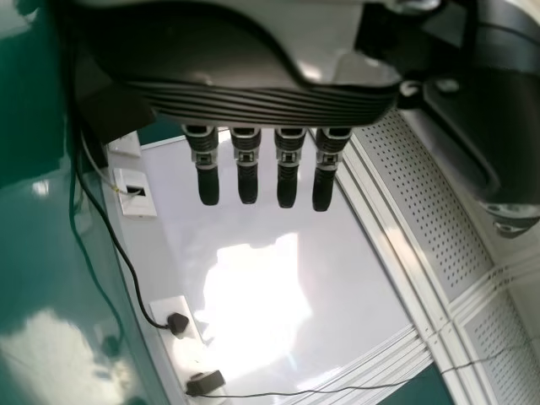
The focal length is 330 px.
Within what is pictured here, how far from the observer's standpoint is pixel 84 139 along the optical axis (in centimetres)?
43.9

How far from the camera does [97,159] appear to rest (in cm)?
48.0

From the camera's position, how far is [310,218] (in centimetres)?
70.6
